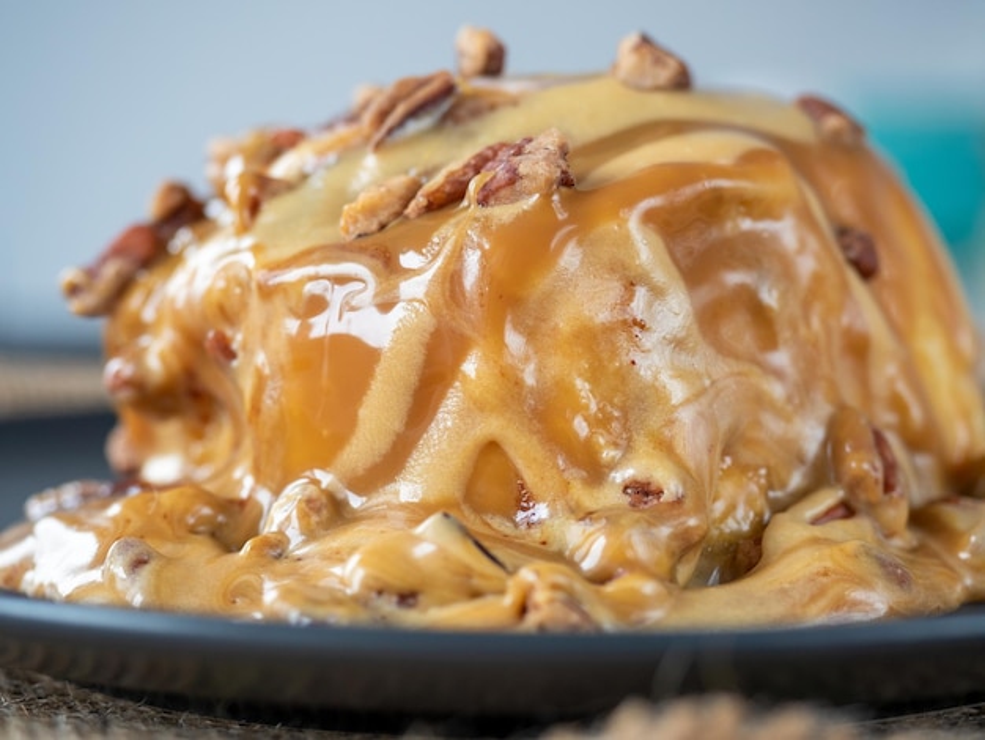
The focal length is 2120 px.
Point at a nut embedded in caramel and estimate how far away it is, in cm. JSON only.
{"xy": [527, 170], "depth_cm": 22.4}
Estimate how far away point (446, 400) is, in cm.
22.4
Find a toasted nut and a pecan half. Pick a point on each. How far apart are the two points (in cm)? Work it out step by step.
Toasted nut: at (867, 469), depth ≈ 23.0 cm
Pecan half: at (129, 252), depth ≈ 27.0 cm
Offset across the image ≈ 9.1 cm
Depth offset = 27.0 − 23.0 = 4.0 cm
Total distance = √(offset across the image² + depth offset²) = √(9.1² + 4.0²) = 9.9 cm
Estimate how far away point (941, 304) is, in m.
0.259
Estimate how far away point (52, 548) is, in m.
0.233
